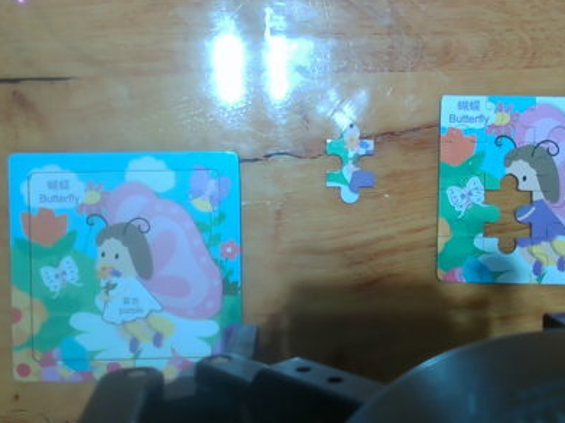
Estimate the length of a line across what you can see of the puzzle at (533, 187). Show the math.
True span ≈ 12.0 cm
Edges: (531, 282), (536, 97)
Apparent span = sqrt((536 - 531)^2 + (282 - 97)^2) = 185 px
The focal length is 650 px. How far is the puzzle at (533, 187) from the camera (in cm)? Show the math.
Distance = focal length * true span / apparent span = 650 * 12.0 / 185 = 42.2 cm
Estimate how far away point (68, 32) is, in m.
0.424
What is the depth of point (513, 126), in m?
0.422
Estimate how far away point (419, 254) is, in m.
0.427
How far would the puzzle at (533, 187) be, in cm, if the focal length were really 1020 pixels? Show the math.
Distance = focal length * true span / apparent span = 1020 * 12.0 / 185 = 66.2 cm
